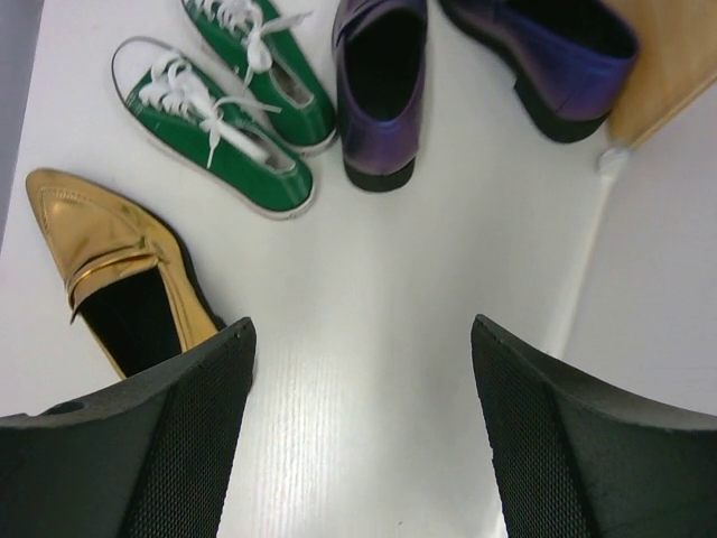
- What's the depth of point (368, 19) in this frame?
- 0.387 meters
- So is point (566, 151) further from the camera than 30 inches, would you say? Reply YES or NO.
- NO
